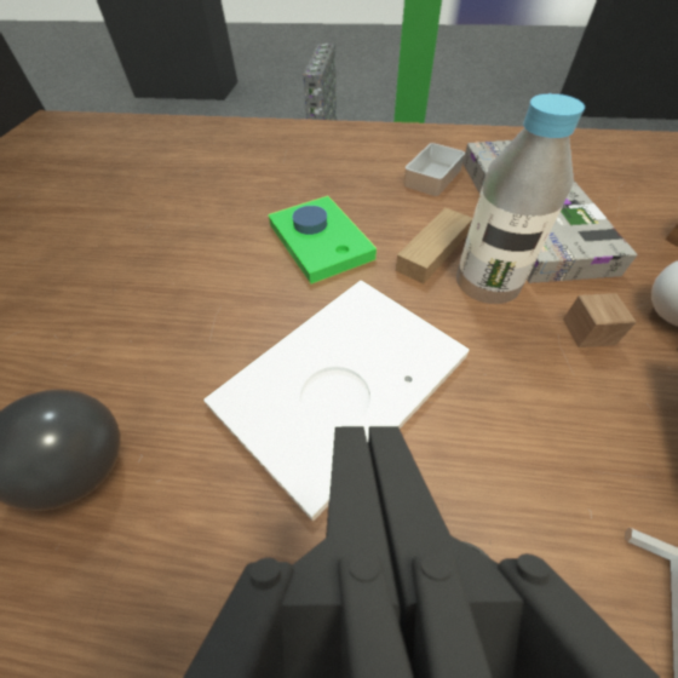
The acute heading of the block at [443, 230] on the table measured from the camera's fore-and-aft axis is 39°.
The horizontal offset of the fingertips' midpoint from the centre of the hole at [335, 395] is 9 cm.
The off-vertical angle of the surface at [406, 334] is 90°.
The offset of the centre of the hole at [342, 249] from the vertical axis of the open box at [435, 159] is 18 cm.
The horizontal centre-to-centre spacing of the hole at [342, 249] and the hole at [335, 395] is 15 cm.
